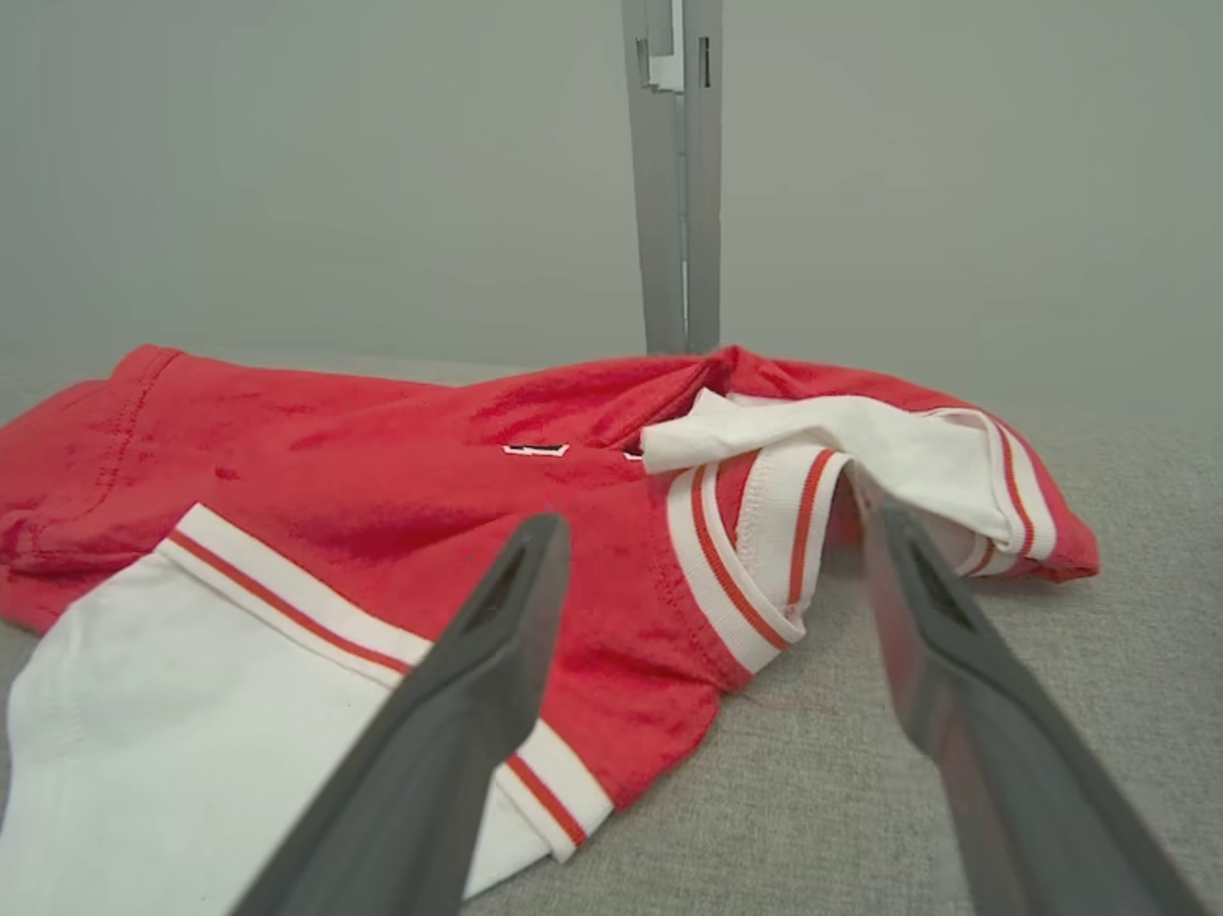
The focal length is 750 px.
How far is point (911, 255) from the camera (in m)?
0.634
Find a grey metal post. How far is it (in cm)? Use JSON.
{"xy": [663, 147], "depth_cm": 62.3}
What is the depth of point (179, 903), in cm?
16.3
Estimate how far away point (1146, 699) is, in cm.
20.9
